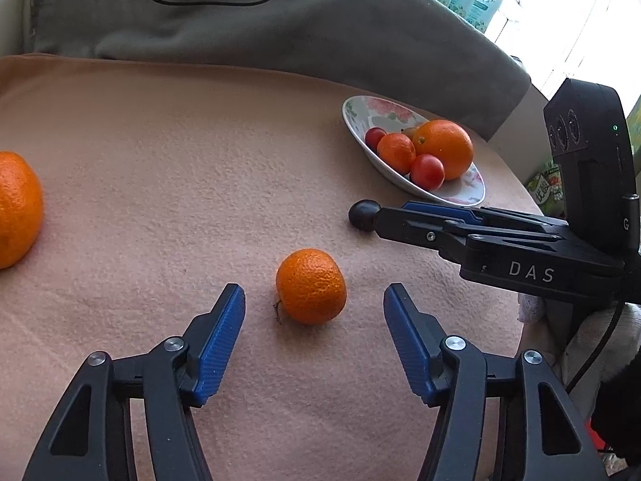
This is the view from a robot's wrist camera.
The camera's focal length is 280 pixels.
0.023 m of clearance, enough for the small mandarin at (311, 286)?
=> no
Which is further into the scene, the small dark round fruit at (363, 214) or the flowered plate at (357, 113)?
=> the flowered plate
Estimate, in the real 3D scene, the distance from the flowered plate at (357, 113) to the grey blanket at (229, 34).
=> 0.169 m
